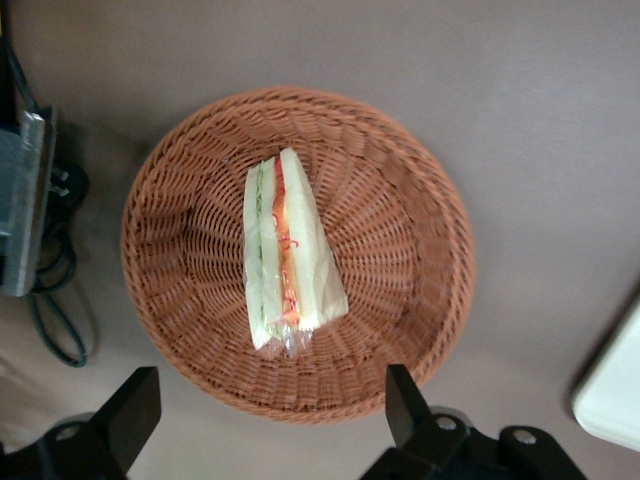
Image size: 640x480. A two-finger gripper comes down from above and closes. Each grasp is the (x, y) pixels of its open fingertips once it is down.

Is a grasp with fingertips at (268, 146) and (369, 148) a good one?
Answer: No

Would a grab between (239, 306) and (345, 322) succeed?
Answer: Yes

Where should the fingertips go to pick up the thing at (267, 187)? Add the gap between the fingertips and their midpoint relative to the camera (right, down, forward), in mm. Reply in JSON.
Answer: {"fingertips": [[235, 267], [316, 336]], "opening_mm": 75, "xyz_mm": [-32, 40, 273]}

